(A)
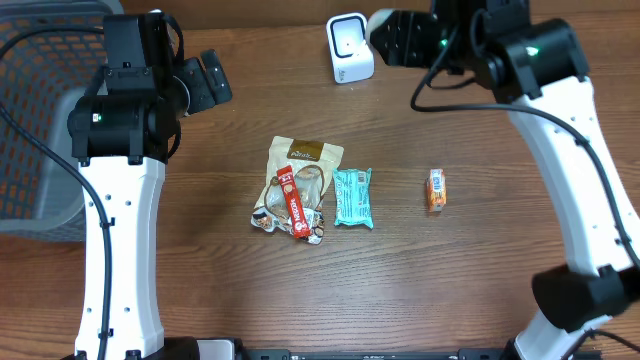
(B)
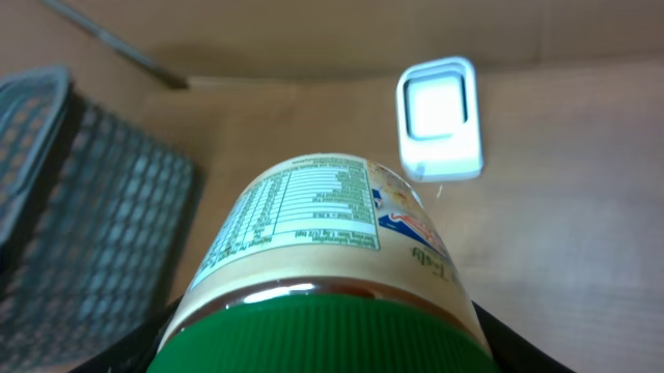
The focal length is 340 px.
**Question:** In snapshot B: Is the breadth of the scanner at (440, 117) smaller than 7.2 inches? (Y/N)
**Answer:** Y.

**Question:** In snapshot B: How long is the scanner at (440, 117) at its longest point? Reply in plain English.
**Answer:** A ruler laid along the scanner at (440, 117) would read about 5.8 inches.

